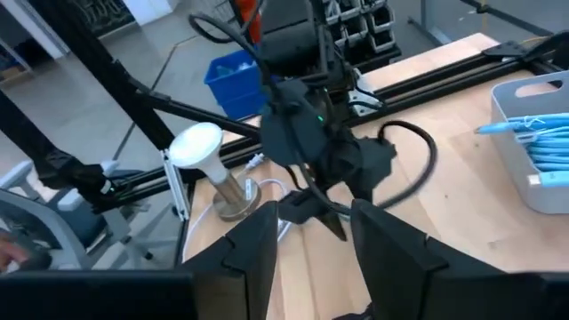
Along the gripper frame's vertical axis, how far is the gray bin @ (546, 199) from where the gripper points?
Down by 10.8 cm.
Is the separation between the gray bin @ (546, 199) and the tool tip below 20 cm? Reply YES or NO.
NO.
